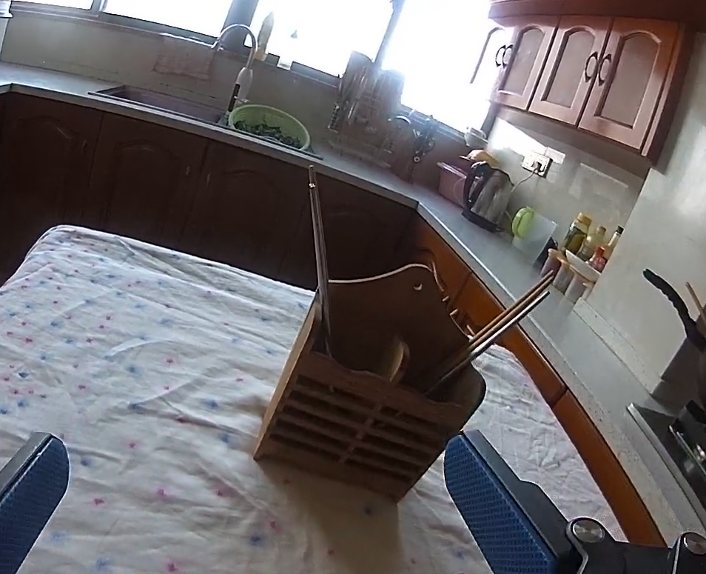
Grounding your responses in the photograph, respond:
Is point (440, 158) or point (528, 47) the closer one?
point (528, 47)

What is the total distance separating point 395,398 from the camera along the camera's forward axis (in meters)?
0.34

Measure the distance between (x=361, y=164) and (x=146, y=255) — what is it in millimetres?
1320

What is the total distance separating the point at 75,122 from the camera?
1193mm

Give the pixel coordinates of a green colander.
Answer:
[266, 125]

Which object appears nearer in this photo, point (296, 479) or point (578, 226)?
point (296, 479)

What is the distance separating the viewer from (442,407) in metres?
0.34

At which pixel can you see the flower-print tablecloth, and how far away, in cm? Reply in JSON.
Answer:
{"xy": [96, 379], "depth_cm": 34.7}

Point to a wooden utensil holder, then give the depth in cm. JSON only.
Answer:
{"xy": [366, 403], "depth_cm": 34.1}

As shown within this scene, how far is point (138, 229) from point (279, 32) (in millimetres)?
1064

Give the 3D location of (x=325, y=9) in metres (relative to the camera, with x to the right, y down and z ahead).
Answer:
(-0.061, -1.291, 1.864)

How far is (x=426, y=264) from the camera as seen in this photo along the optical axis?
140.5cm

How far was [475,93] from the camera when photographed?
6.298ft

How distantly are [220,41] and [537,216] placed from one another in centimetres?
140.1

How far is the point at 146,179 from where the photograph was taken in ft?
4.39

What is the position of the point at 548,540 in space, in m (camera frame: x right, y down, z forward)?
(0.040, 0.046, 0.072)

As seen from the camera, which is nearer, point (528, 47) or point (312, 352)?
point (312, 352)

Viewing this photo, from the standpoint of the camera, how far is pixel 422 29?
1.99 metres

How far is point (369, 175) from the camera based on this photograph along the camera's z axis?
1.63 meters

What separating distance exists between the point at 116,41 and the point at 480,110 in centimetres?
177.9
